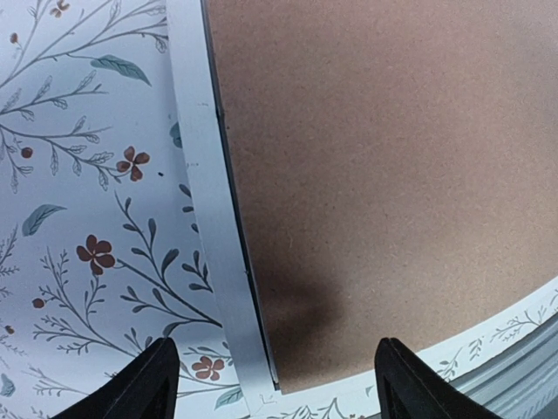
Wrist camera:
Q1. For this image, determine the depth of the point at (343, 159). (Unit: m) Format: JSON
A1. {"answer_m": 0.12}

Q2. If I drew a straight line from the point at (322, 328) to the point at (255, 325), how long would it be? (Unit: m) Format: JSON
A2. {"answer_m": 0.03}

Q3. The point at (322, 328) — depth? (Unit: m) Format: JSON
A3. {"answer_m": 0.12}

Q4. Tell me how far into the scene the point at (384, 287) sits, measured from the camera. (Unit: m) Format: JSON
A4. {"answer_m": 0.12}

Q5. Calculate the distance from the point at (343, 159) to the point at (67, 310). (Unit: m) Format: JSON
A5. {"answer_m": 0.15}

